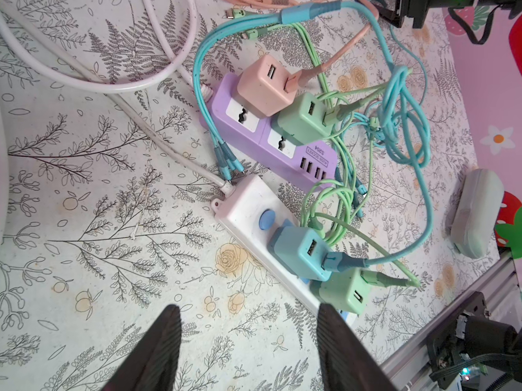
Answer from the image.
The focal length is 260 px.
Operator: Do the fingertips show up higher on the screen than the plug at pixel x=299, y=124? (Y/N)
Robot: N
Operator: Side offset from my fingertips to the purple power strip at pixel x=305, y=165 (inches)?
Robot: 2.4 inches to the right
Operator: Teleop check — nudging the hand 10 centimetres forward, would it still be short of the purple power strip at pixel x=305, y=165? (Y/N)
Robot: Y
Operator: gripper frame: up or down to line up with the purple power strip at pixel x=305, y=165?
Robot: Down
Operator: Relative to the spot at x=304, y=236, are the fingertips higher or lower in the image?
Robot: Lower
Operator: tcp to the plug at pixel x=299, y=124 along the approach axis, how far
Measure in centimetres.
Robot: 16.6 centimetres
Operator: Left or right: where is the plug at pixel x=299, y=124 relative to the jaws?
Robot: Right
